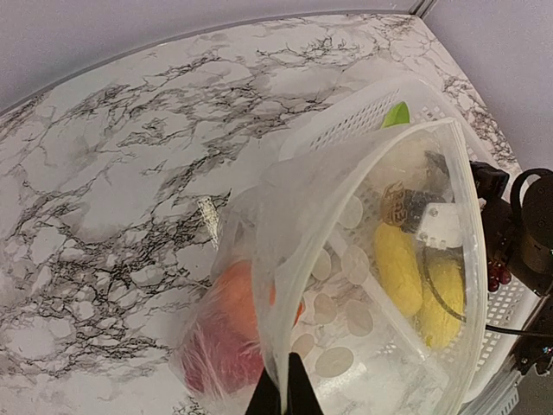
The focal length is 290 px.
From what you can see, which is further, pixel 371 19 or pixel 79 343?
pixel 371 19

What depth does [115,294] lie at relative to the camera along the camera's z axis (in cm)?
28.5

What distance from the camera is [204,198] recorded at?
0.336 meters

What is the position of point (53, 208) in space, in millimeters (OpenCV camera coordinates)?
(-289, -6, 291)

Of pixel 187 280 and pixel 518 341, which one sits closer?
pixel 187 280

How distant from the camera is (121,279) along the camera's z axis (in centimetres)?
29.1

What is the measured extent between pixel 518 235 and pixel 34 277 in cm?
52.7

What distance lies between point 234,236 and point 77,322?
0.219 m

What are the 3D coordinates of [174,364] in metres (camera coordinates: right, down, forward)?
(-0.119, 0.167, 0.278)

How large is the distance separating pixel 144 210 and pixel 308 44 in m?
0.372

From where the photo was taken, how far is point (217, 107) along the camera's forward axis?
37.2 cm

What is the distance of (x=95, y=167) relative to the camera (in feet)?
1.038

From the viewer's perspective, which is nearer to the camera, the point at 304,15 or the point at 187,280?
the point at 187,280

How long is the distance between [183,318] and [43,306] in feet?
0.600

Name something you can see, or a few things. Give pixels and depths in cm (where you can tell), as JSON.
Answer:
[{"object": "zipper strip", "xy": [268, 294]}, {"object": "orange pumpkin", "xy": [238, 298], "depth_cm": 22.6}]

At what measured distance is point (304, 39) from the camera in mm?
442

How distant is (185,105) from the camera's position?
36.4cm

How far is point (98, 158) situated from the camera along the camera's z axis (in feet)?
1.050
